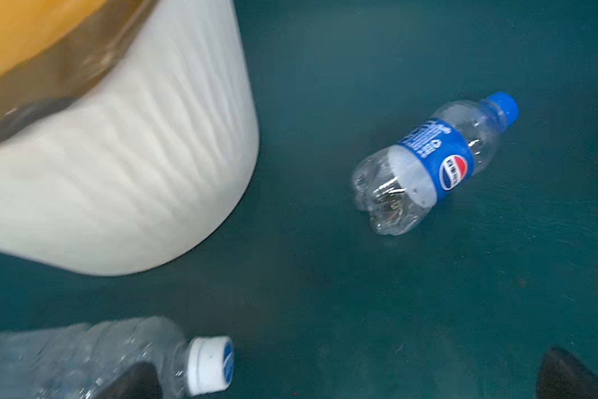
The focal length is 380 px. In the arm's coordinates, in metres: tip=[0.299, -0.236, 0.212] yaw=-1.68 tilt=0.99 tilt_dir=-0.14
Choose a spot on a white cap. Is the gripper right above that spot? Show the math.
White cap: pixel (207, 366)
Where the gripper would land: (331, 371)
Gap right in the picture ≈ -0.077 m
Gap up in the picture ≈ 0.003 m
Picture right, in the arm's axes = (cos(yaw), sin(yaw)) = (cos(-1.68), sin(-1.68)) = (-0.109, -0.994)
Picture up, in the arm's axes = (-sin(yaw), cos(yaw)) = (0.994, -0.109)
Move = gap right × picture right + gap up × picture up = -0.077 × (-0.109, -0.994) + 0.003 × (0.994, -0.109) = (0.011, 0.076) m
Target = tip + move = (0.299, -0.236) + (0.011, 0.076) = (0.310, -0.160) m
Distance to move = √(0.011² + 0.076²) = 0.077 m
Lined up (within 0.02 m)? 0.077 ≥ 0.02, so no
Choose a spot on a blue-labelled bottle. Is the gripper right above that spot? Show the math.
Blue-labelled bottle: pixel (438, 161)
Where the gripper would land: (331, 371)
Gap right in the picture ≈ 0.076 m
Gap up in the picture ≈ 0.126 m
Picture right, in the arm's axes = (cos(yaw), sin(yaw)) = (cos(-1.68), sin(-1.68)) = (-0.109, -0.994)
Picture up, in the arm's axes = (-sin(yaw), cos(yaw)) = (0.994, -0.109)
Move = gap right × picture right + gap up × picture up = 0.076 × (-0.109, -0.994) + 0.126 × (0.994, -0.109) = (0.117, -0.089) m
Target = tip + move = (0.299, -0.236) + (0.117, -0.089) = (0.416, -0.325) m
Distance to move = √(0.117² + (-0.089)²) = 0.147 m
Lined up (within 0.02 m)? 0.147 ≥ 0.02, so no
